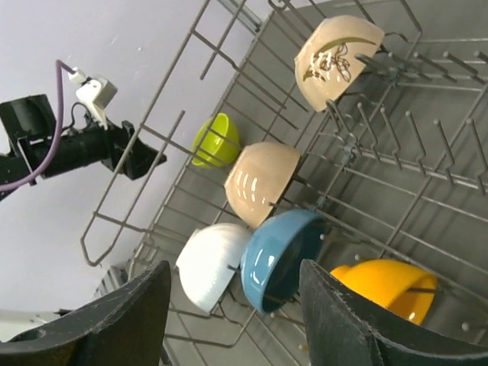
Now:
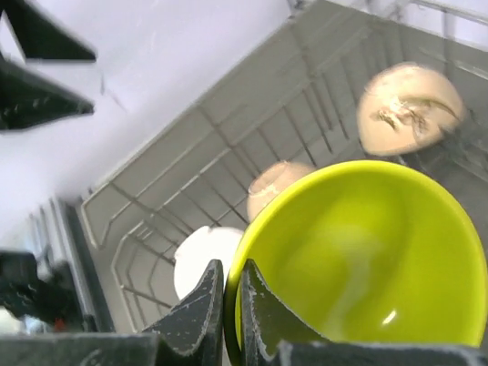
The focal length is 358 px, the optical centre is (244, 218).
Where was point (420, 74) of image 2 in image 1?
[327, 25]
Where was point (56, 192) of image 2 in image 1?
[111, 262]
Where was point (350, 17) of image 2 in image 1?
[294, 16]
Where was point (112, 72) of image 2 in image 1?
hidden
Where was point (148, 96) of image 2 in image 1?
hidden
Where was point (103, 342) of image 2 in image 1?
on the gripper
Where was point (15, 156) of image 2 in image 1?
[69, 241]
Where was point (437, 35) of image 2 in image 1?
out of view
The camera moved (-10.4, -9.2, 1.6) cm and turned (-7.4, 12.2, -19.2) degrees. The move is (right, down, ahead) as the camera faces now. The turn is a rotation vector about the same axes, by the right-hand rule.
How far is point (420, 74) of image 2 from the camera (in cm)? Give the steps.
In image 1: (327, 25)
Lens distortion: small
Without the rotation = (327, 25) rotated by (7.4, -12.2, 19.2) degrees = (322, 0)
Disparity in x = 322 − 420 = -98 px
Pixels from centre = 322 − 244 = 78 px
Depth = (focal length × move right − pixels from centre × move ahead) ÷ disparity = (358 × (-10.4) − 78 × 1.6) ÷ (-98) = (-3723.2 − 124.8) ÷ (-98) = -3848 ÷ (-98) = 39.3 cm
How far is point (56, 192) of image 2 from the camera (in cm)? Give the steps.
In image 1: (111, 262)
Lens distortion: small
Without the rotation = (111, 262) rotated by (7.4, -12.2, 19.2) degrees = (16, 154)
Disparity in x = 16 − 56 = -40 px
Pixels from centre = 16 − 244 = -228 px
Depth = (focal length × move right − pixels from centre × move ahead) ÷ disparity = (358 × (-10.4) − (-228) × 1.6) ÷ (-40) = (-3723.2 − (-364.8)) ÷ (-40) = -3358.4 ÷ (-40) = 84.0 cm
